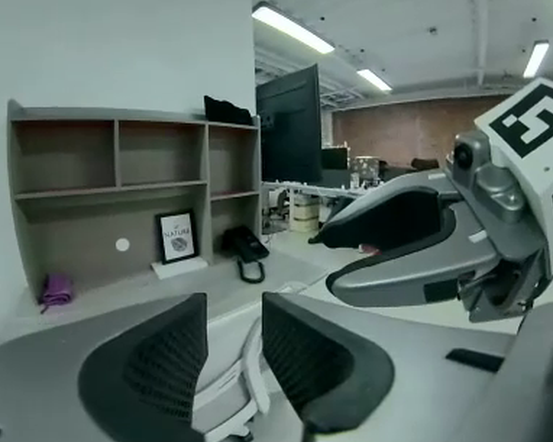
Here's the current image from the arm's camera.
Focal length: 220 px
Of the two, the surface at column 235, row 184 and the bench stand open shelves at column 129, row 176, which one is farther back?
surface at column 235, row 184
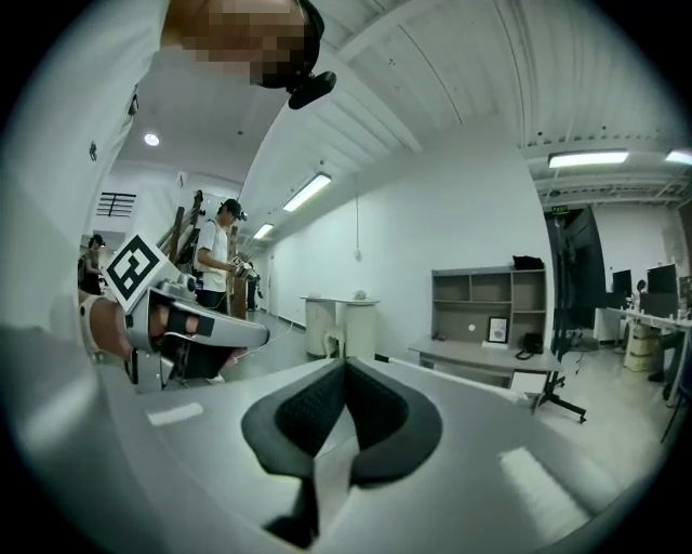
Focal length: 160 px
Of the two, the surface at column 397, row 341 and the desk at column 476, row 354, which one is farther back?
surface at column 397, row 341
